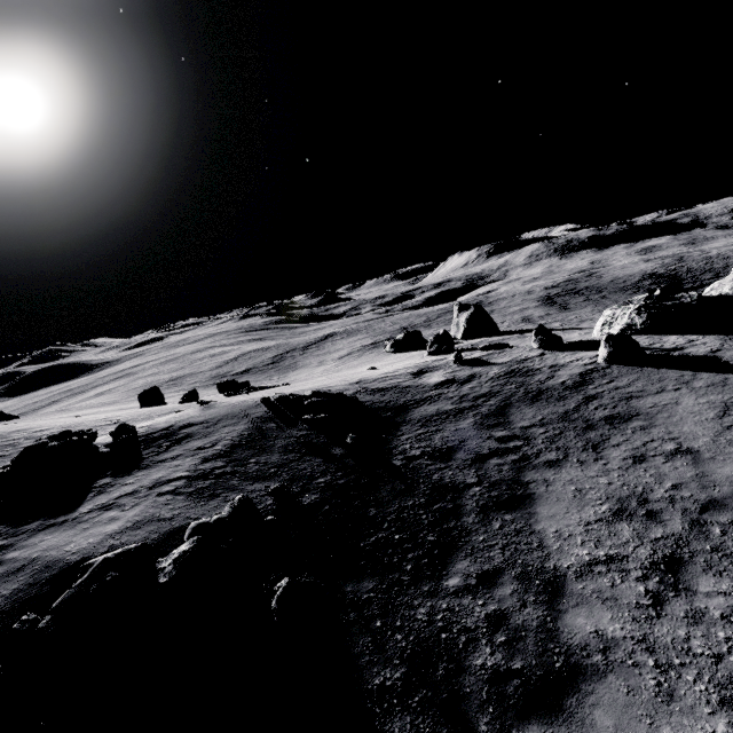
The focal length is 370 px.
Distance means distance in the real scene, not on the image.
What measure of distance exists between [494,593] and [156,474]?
1046 cm

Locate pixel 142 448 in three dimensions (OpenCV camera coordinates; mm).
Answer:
(-8792, 3215, 14391)

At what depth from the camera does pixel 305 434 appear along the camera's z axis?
45.1ft

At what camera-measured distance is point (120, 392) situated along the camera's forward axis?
67062 mm

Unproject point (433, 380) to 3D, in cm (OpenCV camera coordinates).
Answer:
(346, 74, 1891)

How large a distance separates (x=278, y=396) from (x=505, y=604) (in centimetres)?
1264

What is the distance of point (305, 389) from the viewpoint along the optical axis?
20172 millimetres

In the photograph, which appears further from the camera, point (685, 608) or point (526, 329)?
point (526, 329)

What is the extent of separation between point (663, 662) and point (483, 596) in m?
2.61

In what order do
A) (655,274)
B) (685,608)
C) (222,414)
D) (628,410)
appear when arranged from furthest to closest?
(655,274)
(222,414)
(628,410)
(685,608)

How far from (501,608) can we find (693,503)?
513cm

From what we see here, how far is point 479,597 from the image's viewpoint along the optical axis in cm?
680

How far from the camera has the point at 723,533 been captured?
7176 millimetres

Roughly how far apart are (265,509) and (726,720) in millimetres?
8755

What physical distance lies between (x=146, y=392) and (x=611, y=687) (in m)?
44.5

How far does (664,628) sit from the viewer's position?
5.80 metres

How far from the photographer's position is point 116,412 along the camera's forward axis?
33281mm

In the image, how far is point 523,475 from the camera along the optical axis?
10031 millimetres

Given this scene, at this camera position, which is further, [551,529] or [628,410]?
[628,410]

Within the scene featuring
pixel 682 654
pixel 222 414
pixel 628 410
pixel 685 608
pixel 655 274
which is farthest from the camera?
pixel 655 274

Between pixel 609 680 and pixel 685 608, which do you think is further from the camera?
pixel 685 608

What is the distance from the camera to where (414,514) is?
904 centimetres

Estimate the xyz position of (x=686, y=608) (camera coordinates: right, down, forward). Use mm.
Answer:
(5247, 3971, 6008)
